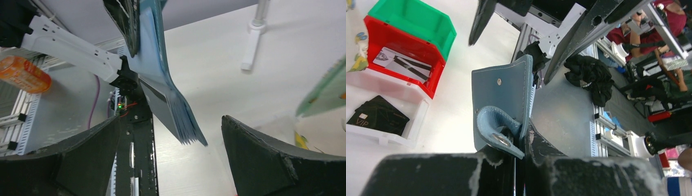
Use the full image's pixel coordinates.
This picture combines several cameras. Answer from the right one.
Relative to the jaws, the side-to-side position of the holder @ (503, 92) is 1.1 centimetres left.
The white bin @ (418, 116) is located 33.0 centimetres from the end effector's fingertips.
The side offset from the fingertips to the red bin @ (403, 66) works out to 29.7 centimetres left.
For the fingertips to be even with the red bin @ (403, 66), the arm must advance 26.7 centimetres.
In this image, the depth of the holder @ (503, 92) is roughly 12.7 centimetres.
